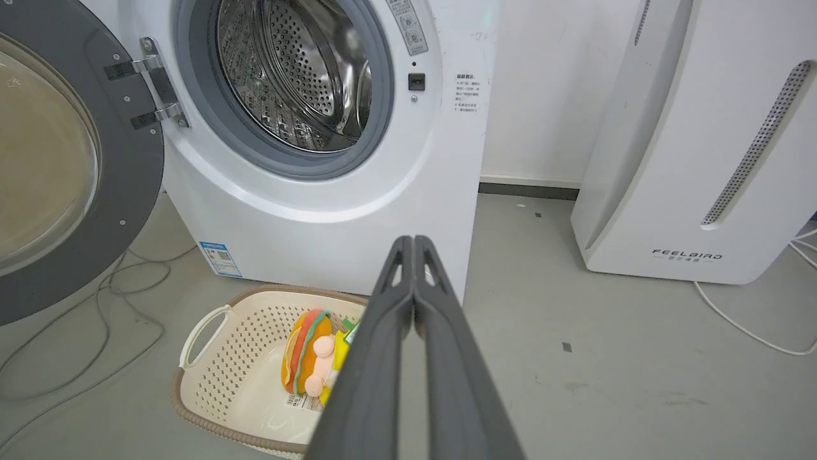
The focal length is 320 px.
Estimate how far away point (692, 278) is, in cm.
70.9
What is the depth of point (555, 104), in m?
0.841
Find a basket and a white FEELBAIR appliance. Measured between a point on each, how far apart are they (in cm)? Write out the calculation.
Basket: pixel (231, 398), depth ≈ 54.1 cm
White FEELBAIR appliance: pixel (696, 202), depth ≈ 58.2 cm
Offset across the image ≈ 92.7 cm
Depth offset = 58.2 - 54.1 = 4.1 cm
Total distance = sqrt(offset across the image^2 + depth offset^2) = sqrt(92.7^2 + 4.1^2) = 92.8 cm
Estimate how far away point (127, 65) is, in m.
0.439
